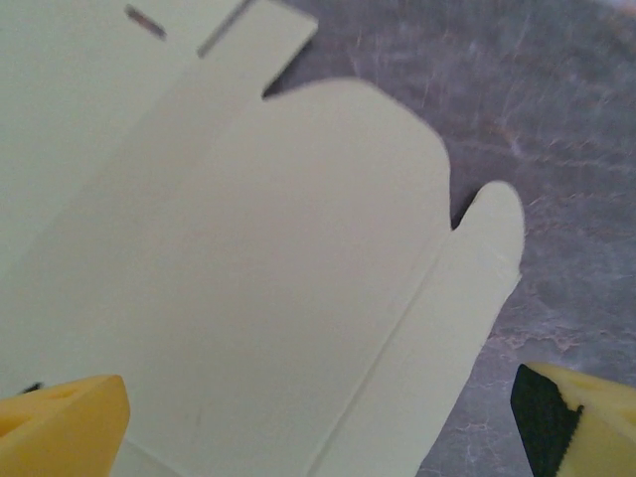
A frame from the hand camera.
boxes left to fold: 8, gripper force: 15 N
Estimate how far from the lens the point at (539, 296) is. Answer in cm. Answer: Approx. 17.8 centimetres
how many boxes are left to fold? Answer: 8 boxes
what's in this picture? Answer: A wrist-camera view of a pale, flattened cardboard piece with cut tabs and slots, lying on a dark grey marbled surface between yellow gripper fingers.
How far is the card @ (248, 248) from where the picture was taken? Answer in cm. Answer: Approx. 16.7 centimetres
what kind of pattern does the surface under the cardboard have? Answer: marble-like veining
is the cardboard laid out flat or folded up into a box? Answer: It's laid out flat.
